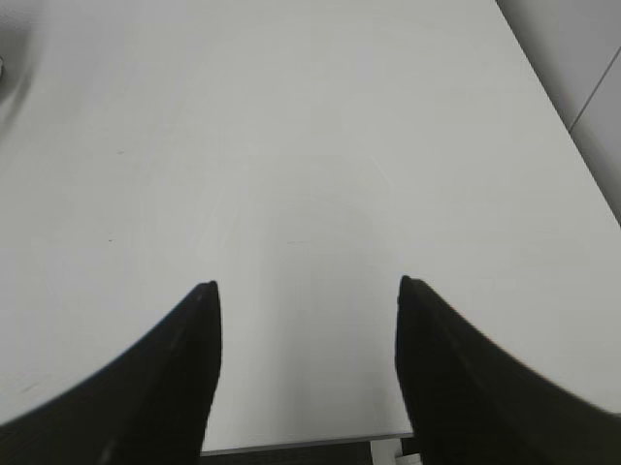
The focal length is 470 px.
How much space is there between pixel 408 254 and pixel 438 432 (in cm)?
29.5

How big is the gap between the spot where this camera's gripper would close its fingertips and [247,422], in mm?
221

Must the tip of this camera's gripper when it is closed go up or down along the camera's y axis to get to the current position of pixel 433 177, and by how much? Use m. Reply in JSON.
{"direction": "up", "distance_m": 0.059}

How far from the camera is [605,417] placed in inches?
2.60

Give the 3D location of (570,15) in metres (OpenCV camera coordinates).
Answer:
(0.270, -0.209, 0.503)

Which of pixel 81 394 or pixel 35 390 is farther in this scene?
pixel 35 390

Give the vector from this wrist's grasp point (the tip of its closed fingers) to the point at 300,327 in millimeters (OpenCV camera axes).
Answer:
(-8, 57, 224)

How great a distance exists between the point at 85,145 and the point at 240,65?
17.8cm

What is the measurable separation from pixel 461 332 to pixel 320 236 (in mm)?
300

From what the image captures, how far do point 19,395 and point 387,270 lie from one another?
0.883 feet

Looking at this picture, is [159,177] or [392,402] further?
[159,177]

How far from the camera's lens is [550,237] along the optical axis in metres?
0.394

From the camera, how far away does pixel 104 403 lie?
7.0 centimetres

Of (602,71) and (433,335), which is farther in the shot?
(602,71)

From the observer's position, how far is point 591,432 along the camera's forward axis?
0.200 ft

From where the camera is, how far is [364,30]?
55.3cm

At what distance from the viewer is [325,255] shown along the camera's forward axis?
38.0 cm

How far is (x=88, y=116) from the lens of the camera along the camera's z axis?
467 millimetres

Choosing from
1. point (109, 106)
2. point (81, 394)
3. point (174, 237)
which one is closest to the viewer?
point (81, 394)

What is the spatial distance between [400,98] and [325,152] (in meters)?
0.108

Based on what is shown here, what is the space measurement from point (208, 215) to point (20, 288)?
14.8 cm

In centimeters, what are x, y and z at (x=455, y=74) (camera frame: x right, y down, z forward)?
(15.3, -15.1, 51.1)

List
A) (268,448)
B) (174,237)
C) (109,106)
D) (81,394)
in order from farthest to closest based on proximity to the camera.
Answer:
(109,106) → (174,237) → (268,448) → (81,394)

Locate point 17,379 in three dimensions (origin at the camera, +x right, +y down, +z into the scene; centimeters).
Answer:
(-19.8, 11.1, 32.2)

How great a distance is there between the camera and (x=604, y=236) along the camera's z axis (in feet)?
1.298

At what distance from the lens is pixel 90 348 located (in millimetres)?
335

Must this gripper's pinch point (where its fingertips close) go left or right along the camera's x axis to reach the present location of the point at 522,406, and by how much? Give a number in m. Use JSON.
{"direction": "right", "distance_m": 0.031}
